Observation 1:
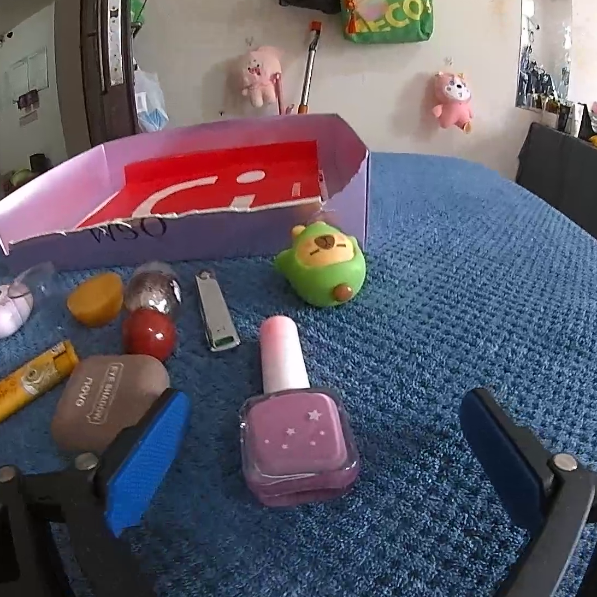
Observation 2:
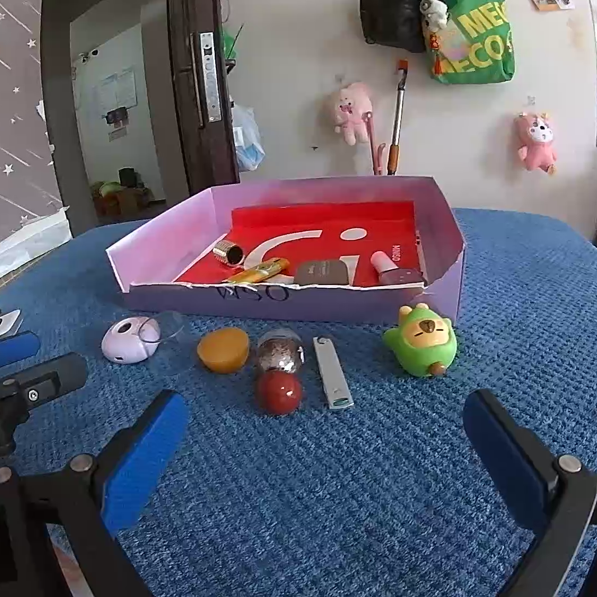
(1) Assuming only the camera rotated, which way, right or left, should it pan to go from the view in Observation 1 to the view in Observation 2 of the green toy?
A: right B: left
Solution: B
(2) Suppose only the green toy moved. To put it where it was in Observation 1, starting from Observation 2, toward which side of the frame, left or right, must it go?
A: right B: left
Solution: B
